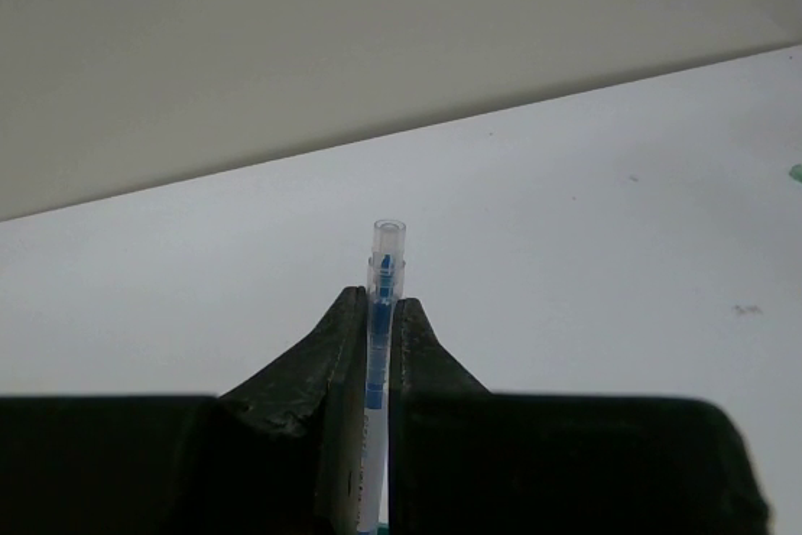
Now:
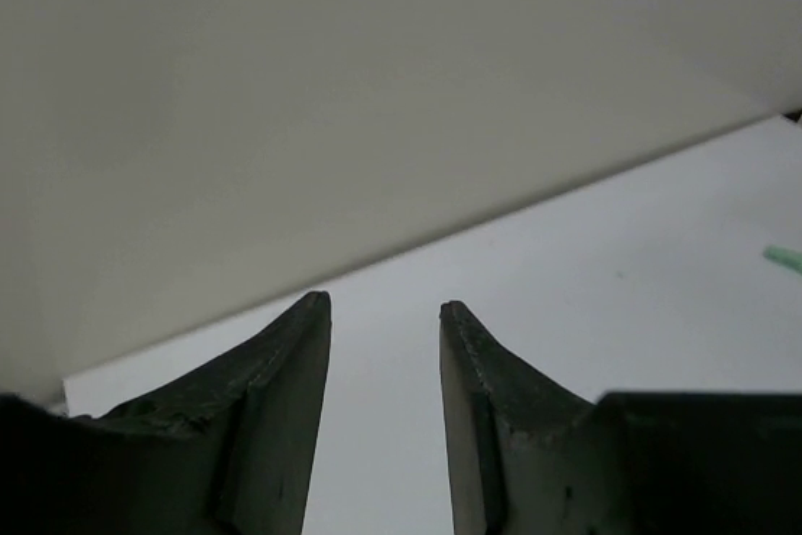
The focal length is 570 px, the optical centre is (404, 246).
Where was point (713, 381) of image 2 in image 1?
[736, 296]
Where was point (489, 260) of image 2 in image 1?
[484, 153]
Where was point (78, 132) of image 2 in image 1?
out of view
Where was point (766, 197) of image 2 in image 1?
[790, 120]
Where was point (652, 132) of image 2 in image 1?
[673, 35]
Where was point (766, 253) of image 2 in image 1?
[793, 173]
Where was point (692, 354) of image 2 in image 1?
[713, 267]
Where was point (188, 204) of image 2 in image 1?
[116, 11]
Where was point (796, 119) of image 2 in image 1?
out of view
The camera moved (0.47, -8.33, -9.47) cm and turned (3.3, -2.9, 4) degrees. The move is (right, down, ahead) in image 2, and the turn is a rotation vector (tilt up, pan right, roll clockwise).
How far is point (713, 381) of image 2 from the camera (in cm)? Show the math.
In image 1: (736, 296)
Lens distortion: small
Without the rotation = (736, 296) rotated by (-3.3, 2.9, -4) degrees = (782, 306)
Shift in y = 306 - 381 = -75 px
Pixels from centre = 306 - 246 = 60 px
Depth = (focal length × move down - pixels from centre × move ahead) / shift = (570 × (-8.33) - 60 × (-9.47)) / (-75) = (-4748.1 - (-568.2)) / (-75) = -4179.9 / (-75) = 55.7 cm
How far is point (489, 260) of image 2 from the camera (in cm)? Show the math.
In image 1: (484, 153)
Lens distortion: small
Without the rotation = (484, 153) rotated by (-3.3, 2.9, -4) degrees = (507, 179)
Shift in y = 179 - 260 = -81 px
Pixels from centre = 179 - 246 = -67 px
Depth = (focal length × move down - pixels from centre × move ahead) / shift = (570 × (-8.33) - (-67) × (-9.47)) / (-81) = (-4748.1 - 634.49) / (-81) = -5382.59 / (-81) = 66.5 cm
